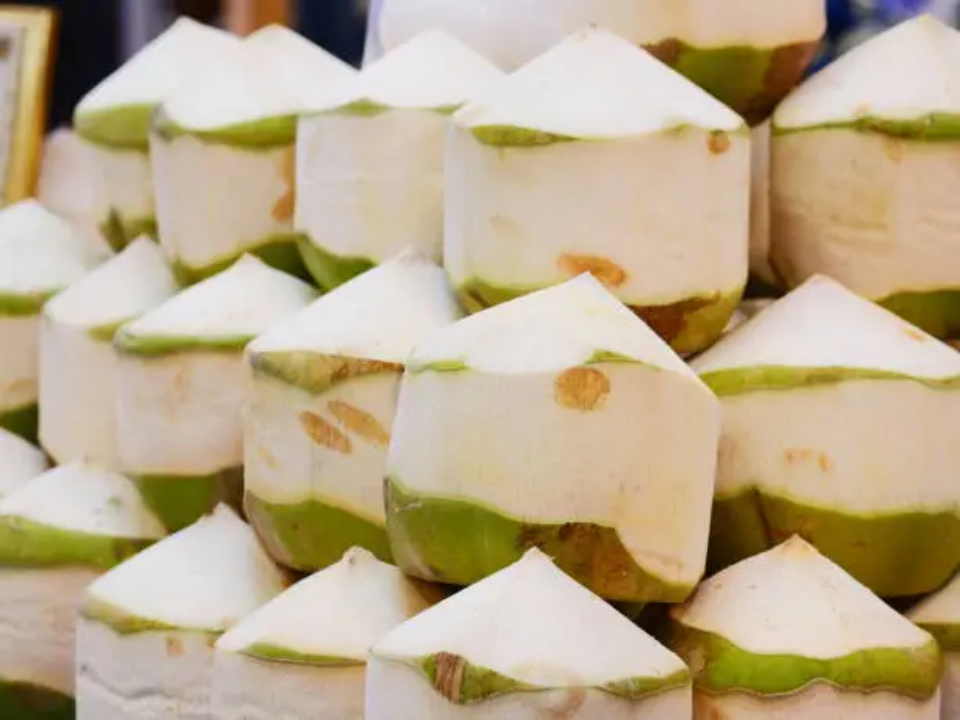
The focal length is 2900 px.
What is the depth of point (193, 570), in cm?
126.6
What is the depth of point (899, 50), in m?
1.271
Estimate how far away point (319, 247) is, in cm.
131.6
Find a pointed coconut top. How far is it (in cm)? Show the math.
Position in the image: (530, 640)
Opposite edges: (380, 640), (681, 662)
Apparent span = sqrt((681 - 380)**2 + (662 - 640)**2) = 302 px
Real span ~ 11.4 cm
Depth = focal length * real span / apparent span = 2900 * 11.4 / 302 = 109.5 cm
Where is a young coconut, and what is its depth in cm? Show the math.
Position in the image: (556, 450)
Opposite edges: (396, 419), (712, 479)
Apparent span = sqrt((712 - 396)**2 + (479 - 419)**2) = 322 px
Real span ~ 12.6 cm
Depth = focal length * real span / apparent span = 2900 * 12.6 / 322 = 113.5 cm
